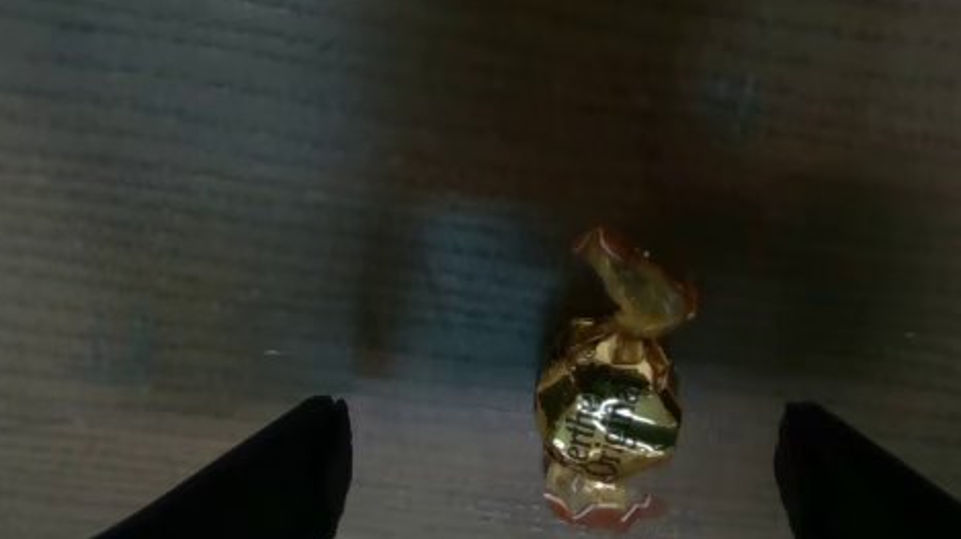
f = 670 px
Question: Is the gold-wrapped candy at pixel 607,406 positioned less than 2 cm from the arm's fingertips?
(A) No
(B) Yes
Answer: (B) Yes

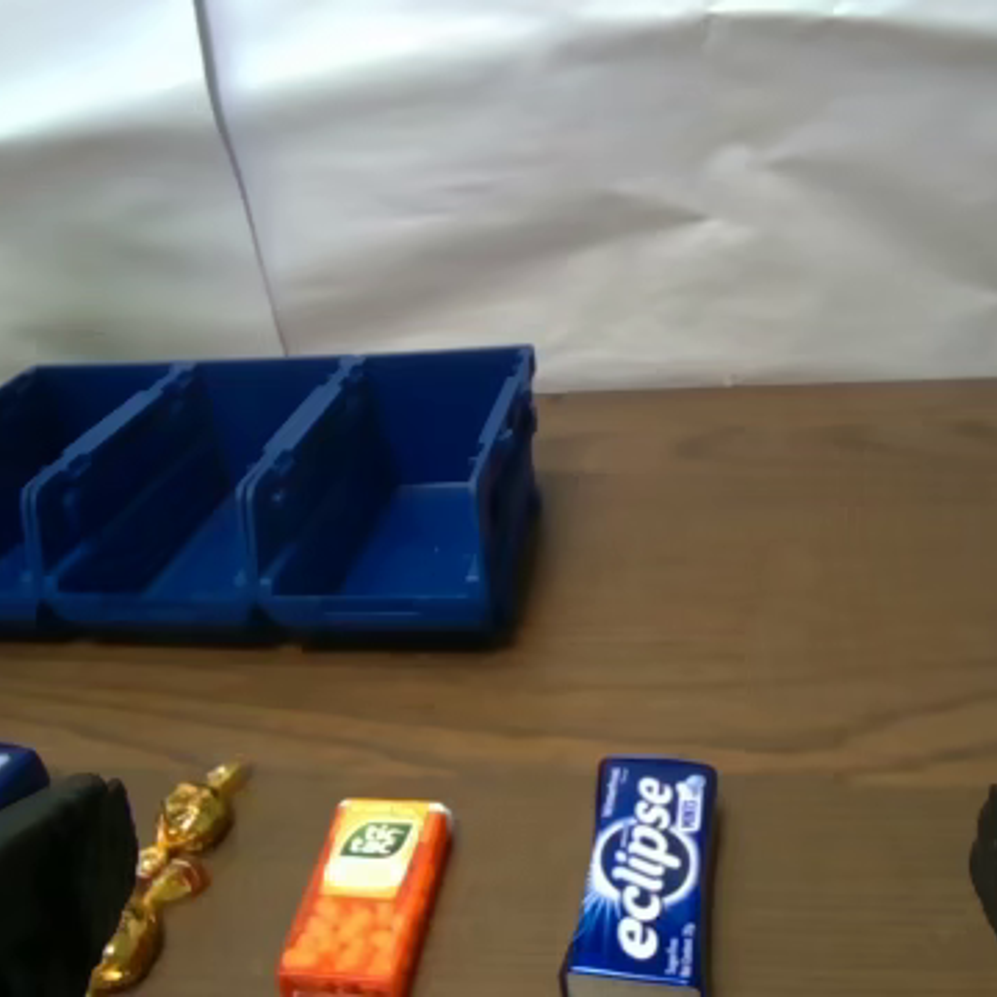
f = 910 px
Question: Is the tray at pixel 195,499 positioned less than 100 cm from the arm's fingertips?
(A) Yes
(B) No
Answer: (A) Yes

